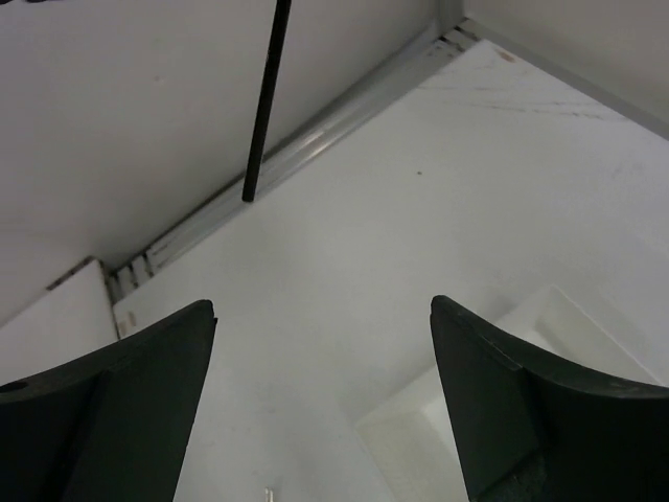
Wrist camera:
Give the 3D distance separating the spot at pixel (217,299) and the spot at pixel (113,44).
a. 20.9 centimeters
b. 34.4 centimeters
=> b.
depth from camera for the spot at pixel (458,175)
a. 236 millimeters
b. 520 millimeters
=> b.
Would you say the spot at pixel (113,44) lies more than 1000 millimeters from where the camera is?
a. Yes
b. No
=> b.
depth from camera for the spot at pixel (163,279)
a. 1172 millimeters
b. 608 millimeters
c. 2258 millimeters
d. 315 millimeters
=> b.
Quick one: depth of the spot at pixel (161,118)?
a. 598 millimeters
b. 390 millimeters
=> a.
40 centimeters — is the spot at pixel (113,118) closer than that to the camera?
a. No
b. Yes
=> a.
